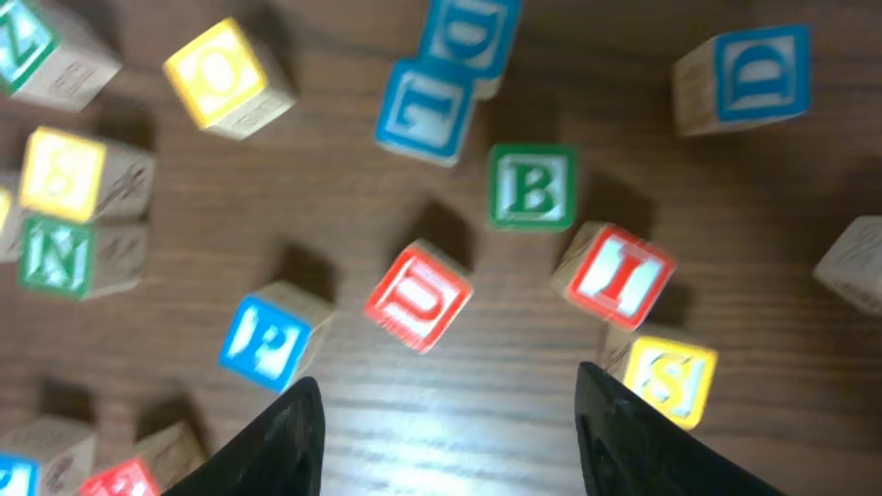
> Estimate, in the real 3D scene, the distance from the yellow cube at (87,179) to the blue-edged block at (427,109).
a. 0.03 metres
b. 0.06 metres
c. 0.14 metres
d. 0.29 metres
c.
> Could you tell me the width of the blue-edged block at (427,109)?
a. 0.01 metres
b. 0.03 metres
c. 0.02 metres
b.
